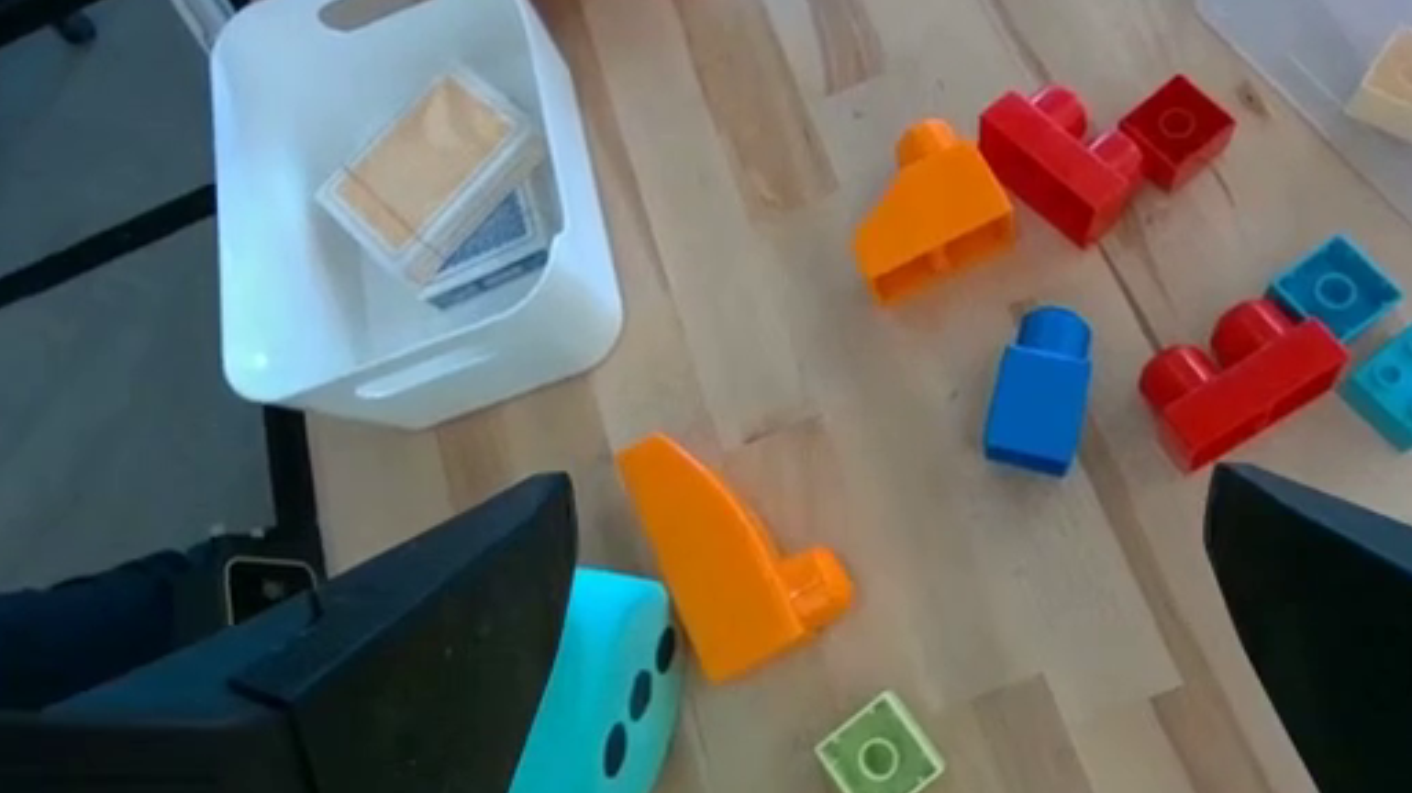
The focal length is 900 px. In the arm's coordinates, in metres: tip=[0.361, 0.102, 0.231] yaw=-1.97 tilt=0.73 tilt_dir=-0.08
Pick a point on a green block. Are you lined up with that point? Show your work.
Green block: pixel (879, 758)
Going straight down, the gripper lands at: (1034, 628)
Offset right in the image ≈ -0.054 m
Offset up in the image ≈ -0.044 m
Image right, in the arm's axes = (cos(yaw), sin(yaw)) = (cos(-1.97), sin(-1.97)) = (-0.389, -0.921)
Image up, in the arm's axes = (-sin(yaw), cos(yaw)) = (0.921, -0.389)
Move = offset right * image right + offset up * image up = -0.054 * (-0.389, -0.921) + (-0.044) * (0.921, -0.389) = (-0.020, 0.067) m
Target = tip + move = (0.361, 0.102) + (-0.020, 0.067) = (0.341, 0.169) m
Length of the move = sqrt((-0.020)^2 + 0.067^2) = 0.070 m
Lined up (within 0.02 m)? 0.070 >= 0.02, so no
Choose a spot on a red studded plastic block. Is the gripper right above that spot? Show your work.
Red studded plastic block: pixel (1179, 125)
Going straight down, the gripper lands at: (1034, 628)
Offset right in the image ≈ 0.070 m
Offset up in the image ≈ 0.192 m
Image right, in the arm's axes = (cos(yaw), sin(yaw)) = (cos(-1.97), sin(-1.97)) = (-0.389, -0.921)
Image up, in the arm's axes = (-sin(yaw), cos(yaw)) = (0.921, -0.389)
Move = offset right * image right + offset up * image up = 0.070 * (-0.389, -0.921) + 0.192 * (0.921, -0.389) = (0.150, -0.139) m
Target = tip + move = (0.361, 0.102) + (0.150, -0.139) = (0.511, -0.037) m
Length of the move = sqrt(0.150^2 + (-0.139)^2) = 0.205 m
Lined up (within 0.02 m)? 0.205 >= 0.02, so no
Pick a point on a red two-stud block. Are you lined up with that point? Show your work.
Red two-stud block: pixel (1223, 400)
Going straight down, the gripper lands at: (1034, 628)
Offset right in the image ≈ 0.070 m
Offset up in the image ≈ 0.073 m
Image right, in the arm's axes = (cos(yaw), sin(yaw)) = (cos(-1.97), sin(-1.97)) = (-0.389, -0.921)
Image up, in the arm's axes = (-sin(yaw), cos(yaw)) = (0.921, -0.389)
Move = offset right * image right + offset up * image up = 0.070 * (-0.389, -0.921) + 0.073 * (0.921, -0.389) = (0.040, -0.093) m
Target = tip + move = (0.361, 0.102) + (0.040, -0.093) = (0.401, 0.009) m
Length of the move = sqrt(0.040^2 + (-0.093)^2) = 0.101 m
Lined up (within 0.02 m)? 0.101 >= 0.02, so no
